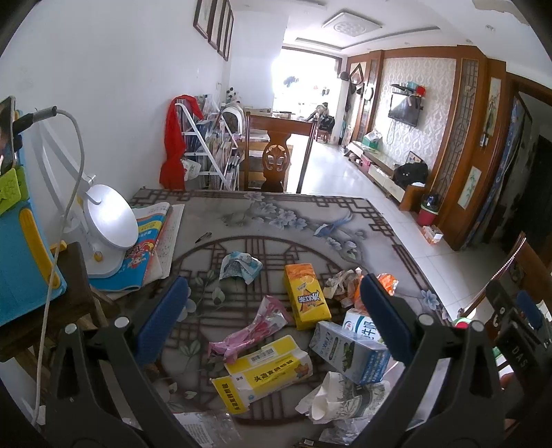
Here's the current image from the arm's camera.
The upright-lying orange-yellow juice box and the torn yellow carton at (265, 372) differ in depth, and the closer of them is the torn yellow carton.
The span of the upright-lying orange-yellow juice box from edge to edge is 62 mm.
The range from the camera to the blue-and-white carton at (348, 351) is 212 mm.
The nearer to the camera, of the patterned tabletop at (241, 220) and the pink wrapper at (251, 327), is the pink wrapper.
